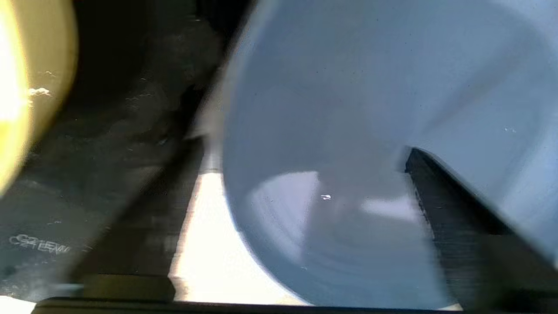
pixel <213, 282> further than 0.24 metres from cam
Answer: No.
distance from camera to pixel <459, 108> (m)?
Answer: Roughly 0.148 metres.
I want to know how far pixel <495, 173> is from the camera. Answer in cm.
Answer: 16.2 centimetres or so.
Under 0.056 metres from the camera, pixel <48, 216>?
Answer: No.
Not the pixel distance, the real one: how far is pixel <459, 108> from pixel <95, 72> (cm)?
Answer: I get 17.3 centimetres.
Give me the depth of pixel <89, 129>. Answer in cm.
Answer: Looks like 12.3 centimetres.
